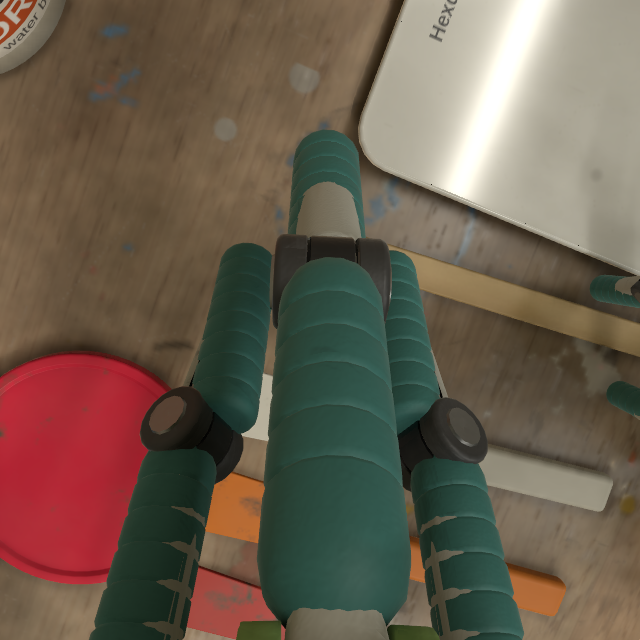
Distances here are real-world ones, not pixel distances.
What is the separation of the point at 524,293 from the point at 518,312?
11mm

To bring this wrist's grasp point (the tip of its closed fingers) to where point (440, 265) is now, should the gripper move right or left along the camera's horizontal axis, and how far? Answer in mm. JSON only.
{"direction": "right", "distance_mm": 64}

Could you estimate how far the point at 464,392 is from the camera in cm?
32.3

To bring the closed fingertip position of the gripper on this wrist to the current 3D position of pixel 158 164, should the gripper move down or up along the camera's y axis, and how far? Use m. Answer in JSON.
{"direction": "up", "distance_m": 0.065}

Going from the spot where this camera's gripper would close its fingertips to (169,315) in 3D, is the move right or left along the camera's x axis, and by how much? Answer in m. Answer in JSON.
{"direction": "left", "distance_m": 0.078}

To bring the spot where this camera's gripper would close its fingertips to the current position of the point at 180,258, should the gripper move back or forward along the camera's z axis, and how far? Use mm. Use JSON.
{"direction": "forward", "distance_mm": 167}

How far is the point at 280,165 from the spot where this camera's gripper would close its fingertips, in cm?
17.9

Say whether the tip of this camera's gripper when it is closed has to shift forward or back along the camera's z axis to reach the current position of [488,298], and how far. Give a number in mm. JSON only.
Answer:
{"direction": "forward", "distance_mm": 182}

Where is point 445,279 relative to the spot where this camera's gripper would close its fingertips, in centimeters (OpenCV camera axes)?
(6.7, -0.9, 17.8)

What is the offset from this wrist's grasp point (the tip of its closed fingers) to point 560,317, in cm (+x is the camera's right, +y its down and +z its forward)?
(13.2, 1.1, 18.7)

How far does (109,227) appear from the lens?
0.956 ft

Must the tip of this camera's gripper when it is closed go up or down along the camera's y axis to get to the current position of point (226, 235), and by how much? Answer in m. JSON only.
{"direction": "up", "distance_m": 0.031}

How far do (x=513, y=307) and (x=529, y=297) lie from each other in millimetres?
10

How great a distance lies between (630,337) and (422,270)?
0.126m

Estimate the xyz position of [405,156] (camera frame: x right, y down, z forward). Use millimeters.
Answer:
(42, -80, 283)

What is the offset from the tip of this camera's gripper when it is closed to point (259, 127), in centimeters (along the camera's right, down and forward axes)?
(-3.0, -8.4, 16.1)

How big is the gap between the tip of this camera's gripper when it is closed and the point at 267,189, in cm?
17.7

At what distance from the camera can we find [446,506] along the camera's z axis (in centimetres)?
10.0

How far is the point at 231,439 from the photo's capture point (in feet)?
0.369

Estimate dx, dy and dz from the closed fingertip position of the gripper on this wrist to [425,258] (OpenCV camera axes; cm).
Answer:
(5.5, -2.0, 17.5)
